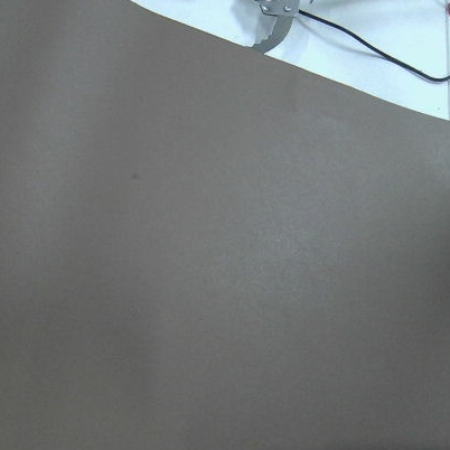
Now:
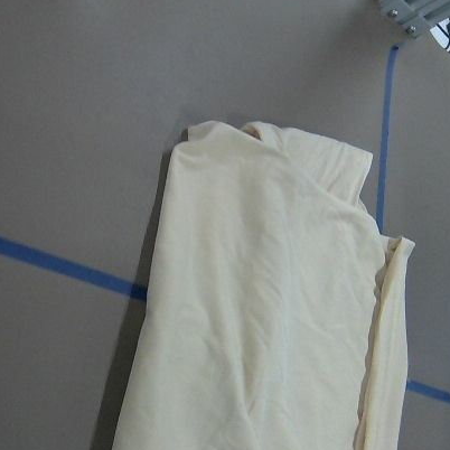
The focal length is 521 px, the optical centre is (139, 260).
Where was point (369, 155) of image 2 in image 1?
out of view
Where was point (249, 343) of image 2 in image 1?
out of view
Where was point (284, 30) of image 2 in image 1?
[359, 274]
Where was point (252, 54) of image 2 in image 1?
[299, 333]
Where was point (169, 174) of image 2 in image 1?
out of view
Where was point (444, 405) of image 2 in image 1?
out of view
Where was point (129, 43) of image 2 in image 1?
[61, 381]
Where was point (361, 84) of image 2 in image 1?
out of view
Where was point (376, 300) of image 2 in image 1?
out of view
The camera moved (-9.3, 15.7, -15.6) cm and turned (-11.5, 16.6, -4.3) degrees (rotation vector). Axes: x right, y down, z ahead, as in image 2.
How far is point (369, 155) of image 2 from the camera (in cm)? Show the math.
Same point in image 1: out of view, so can't triangulate
Depth by eye ≈ 49.3 cm
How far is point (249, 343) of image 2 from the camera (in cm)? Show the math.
Same point in image 1: out of view, so can't triangulate
Depth by eye ≈ 36.2 cm
